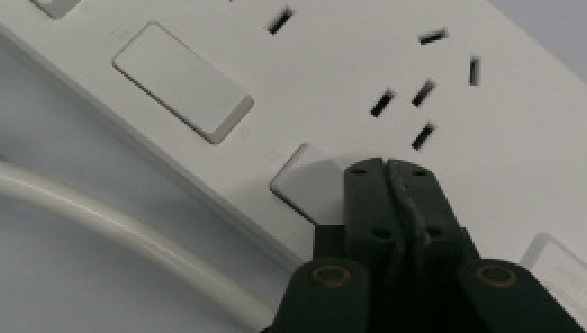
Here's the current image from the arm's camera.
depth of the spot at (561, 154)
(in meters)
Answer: 0.12 m
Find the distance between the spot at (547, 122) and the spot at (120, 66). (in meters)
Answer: 0.10 m
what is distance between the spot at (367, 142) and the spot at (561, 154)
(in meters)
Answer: 0.05 m
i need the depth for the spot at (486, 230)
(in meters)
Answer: 0.11 m
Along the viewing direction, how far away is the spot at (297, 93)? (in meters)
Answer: 0.12 m
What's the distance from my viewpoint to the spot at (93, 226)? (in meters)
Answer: 0.11 m
